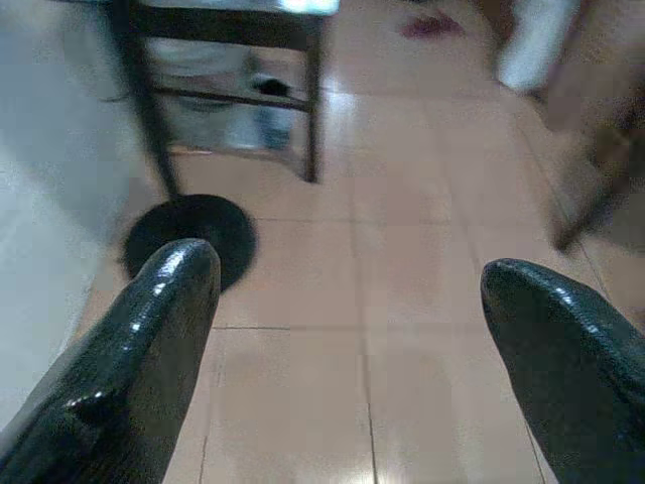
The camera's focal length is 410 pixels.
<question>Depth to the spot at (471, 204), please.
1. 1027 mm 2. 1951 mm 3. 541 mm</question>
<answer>1</answer>
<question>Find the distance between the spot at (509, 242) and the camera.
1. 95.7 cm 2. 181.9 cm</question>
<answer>1</answer>
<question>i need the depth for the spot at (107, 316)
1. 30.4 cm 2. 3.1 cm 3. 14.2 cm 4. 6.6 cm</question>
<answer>4</answer>
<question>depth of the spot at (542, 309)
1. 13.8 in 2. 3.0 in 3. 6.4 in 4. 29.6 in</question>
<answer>2</answer>
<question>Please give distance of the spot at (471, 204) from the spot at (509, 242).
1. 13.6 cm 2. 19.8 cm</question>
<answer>1</answer>
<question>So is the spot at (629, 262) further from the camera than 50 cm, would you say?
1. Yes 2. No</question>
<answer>1</answer>
